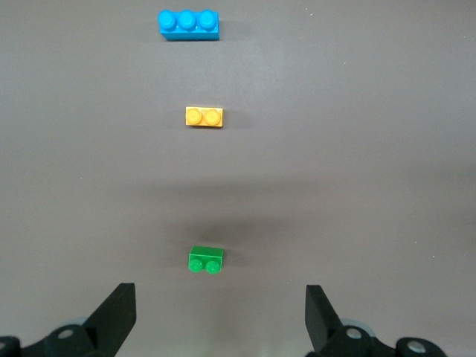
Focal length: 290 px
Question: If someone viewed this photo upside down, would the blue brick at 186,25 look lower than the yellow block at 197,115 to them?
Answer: yes

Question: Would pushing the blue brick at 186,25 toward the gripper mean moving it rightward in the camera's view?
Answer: yes

